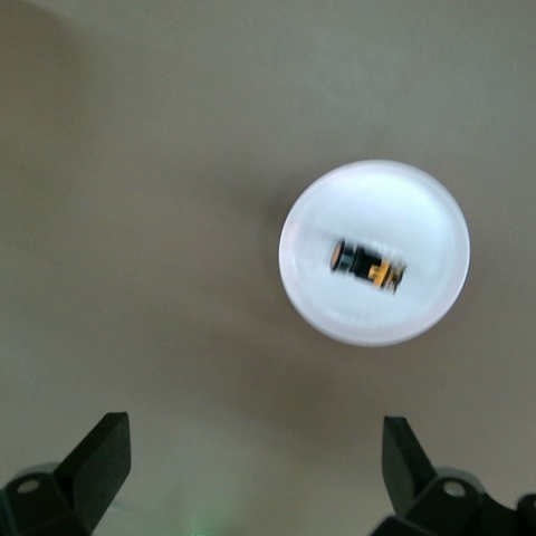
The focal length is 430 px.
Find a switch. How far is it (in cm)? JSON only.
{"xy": [369, 265], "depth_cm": 41.0}
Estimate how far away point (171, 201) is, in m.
0.459
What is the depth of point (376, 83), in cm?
39.7
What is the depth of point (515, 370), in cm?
45.7
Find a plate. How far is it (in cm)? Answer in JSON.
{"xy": [375, 190], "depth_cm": 41.9}
